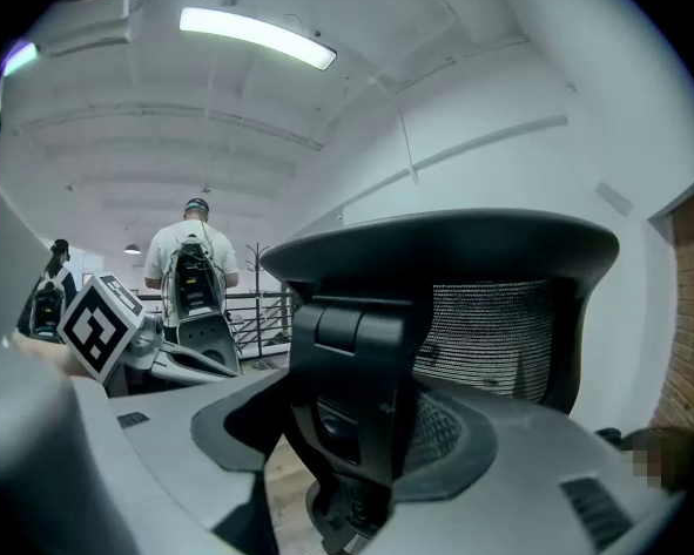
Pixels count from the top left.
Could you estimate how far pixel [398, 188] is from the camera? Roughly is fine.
Roughly 60 in from the viewpoint.

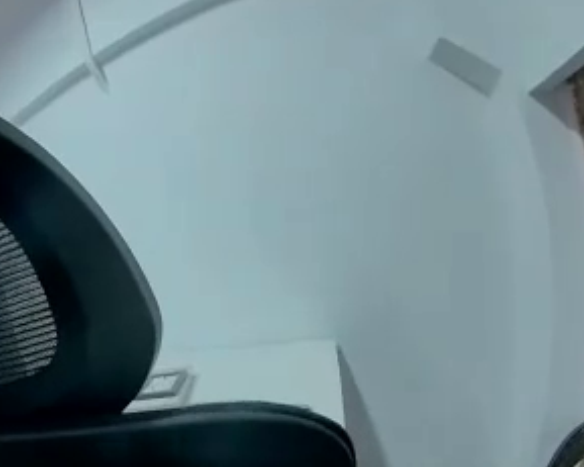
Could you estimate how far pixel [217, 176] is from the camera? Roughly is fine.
Roughly 46 in from the viewpoint.

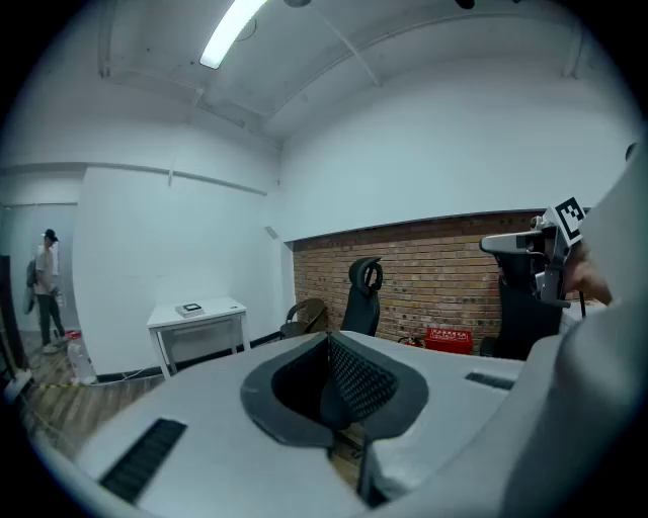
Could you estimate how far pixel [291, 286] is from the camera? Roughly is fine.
Roughly 87 in from the viewpoint.

